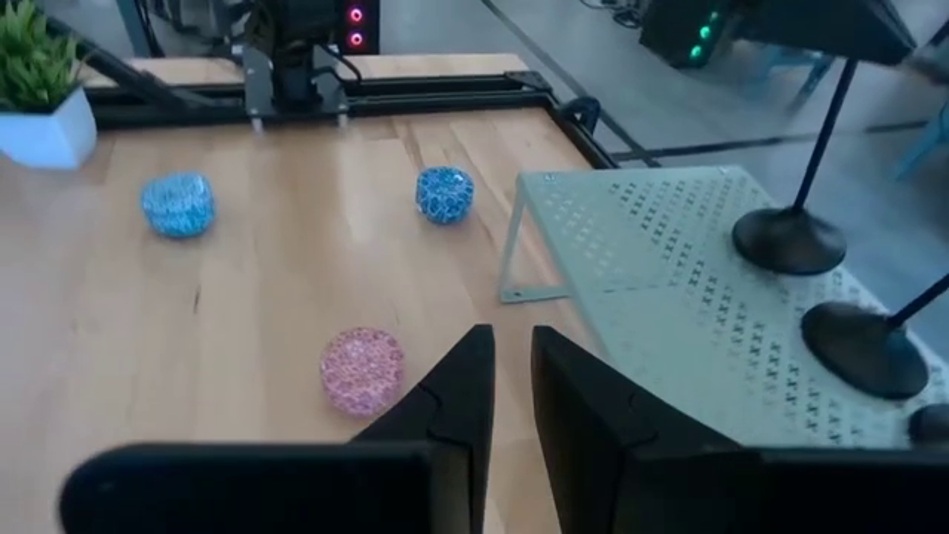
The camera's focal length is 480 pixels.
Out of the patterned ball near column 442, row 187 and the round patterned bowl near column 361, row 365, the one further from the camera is the patterned ball.
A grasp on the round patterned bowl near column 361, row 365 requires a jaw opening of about 2.3 in.
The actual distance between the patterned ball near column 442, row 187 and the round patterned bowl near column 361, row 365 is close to 9.0 in.
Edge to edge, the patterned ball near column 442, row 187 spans 2.4 in.
